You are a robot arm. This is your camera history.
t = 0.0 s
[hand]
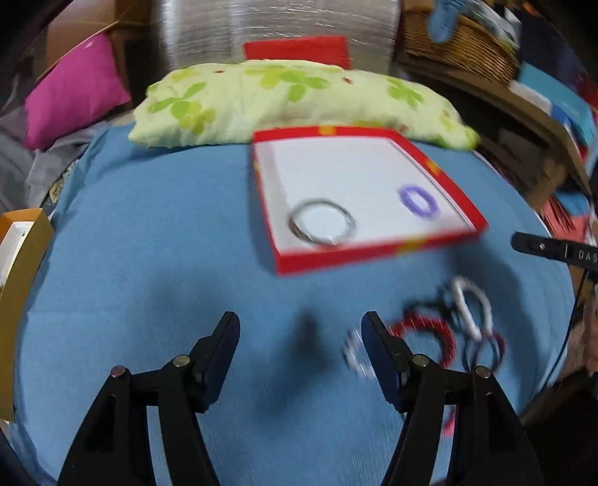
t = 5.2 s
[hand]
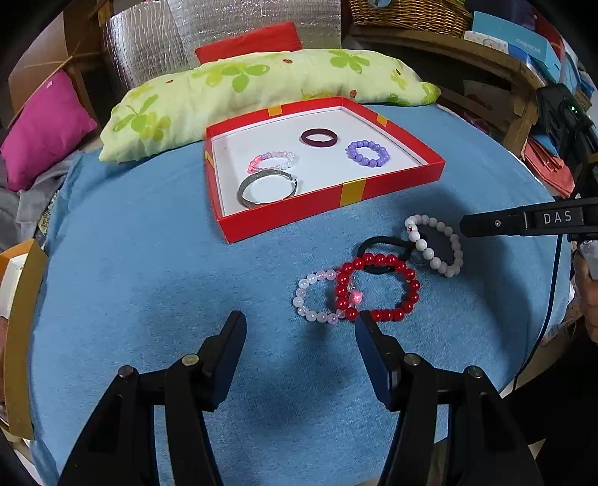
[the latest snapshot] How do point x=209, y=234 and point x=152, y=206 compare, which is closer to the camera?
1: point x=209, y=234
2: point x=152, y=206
1: point x=209, y=234
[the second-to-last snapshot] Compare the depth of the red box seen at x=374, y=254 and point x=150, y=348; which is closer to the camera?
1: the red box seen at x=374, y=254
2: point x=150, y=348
2: point x=150, y=348
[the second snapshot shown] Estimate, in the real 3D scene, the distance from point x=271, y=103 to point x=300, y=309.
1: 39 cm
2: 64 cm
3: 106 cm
1: 39 cm
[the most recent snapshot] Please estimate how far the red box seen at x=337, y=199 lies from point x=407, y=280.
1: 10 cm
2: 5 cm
1: 10 cm
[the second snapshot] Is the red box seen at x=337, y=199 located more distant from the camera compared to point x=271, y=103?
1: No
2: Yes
1: No
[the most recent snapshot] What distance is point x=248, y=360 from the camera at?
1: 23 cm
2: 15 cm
2: 15 cm
